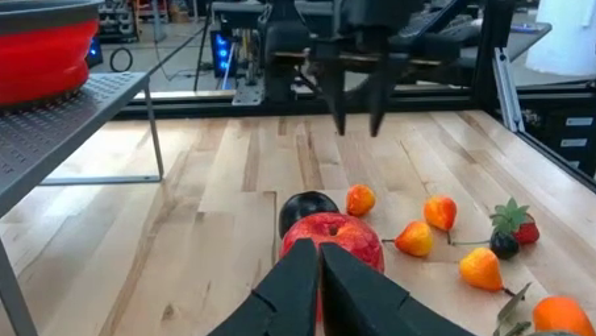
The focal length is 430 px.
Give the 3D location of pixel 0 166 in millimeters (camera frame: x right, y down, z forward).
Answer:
(-200, -1, 274)

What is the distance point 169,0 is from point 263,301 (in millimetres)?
4310

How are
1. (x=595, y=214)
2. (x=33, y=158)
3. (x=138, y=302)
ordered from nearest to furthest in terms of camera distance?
(x=33, y=158) → (x=138, y=302) → (x=595, y=214)

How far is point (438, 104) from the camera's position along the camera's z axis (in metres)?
0.87

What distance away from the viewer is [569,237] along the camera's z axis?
0.46 metres

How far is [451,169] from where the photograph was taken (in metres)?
0.60

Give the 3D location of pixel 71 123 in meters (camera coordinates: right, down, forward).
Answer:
(-0.196, -0.039, 0.358)

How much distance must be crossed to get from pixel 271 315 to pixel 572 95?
3.401 feet

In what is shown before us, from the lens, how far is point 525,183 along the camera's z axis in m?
0.56

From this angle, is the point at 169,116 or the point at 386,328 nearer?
the point at 386,328

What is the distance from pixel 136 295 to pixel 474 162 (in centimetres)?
47.9

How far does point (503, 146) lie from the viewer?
656 millimetres

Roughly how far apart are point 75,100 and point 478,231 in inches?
17.45

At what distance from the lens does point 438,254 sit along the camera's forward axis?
43.3 centimetres

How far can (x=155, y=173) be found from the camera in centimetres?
59.7

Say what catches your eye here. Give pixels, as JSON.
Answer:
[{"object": "apple", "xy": [346, 239]}]

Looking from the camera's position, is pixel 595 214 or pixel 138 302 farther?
pixel 595 214

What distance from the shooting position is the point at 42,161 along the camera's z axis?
0.925 feet
